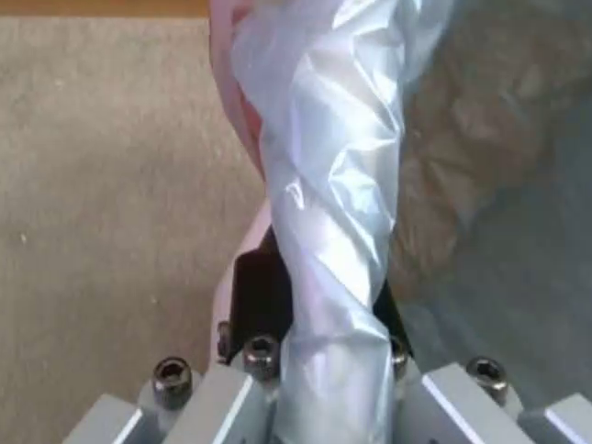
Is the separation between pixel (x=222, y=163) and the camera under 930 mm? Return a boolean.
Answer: true
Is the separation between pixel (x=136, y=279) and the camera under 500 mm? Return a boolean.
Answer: true
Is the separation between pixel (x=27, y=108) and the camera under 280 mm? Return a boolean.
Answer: false
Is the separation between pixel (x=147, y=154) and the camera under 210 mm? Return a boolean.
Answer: false
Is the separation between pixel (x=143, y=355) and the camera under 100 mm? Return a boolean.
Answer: false
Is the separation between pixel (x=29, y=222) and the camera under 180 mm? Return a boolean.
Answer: false
